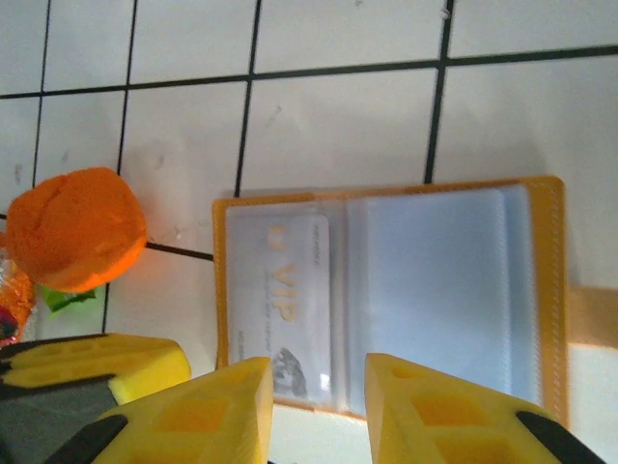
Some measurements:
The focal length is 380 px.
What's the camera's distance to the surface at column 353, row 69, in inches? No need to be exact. It's roughly 7 inches from the lens.
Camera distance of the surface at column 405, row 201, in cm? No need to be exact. That's 16 centimetres.
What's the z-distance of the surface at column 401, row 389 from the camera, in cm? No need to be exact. Roughly 7 centimetres.
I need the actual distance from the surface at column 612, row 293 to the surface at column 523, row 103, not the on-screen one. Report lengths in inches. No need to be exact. That's roughly 3 inches.
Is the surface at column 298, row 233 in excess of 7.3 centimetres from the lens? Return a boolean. True
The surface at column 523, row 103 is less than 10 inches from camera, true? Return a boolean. True
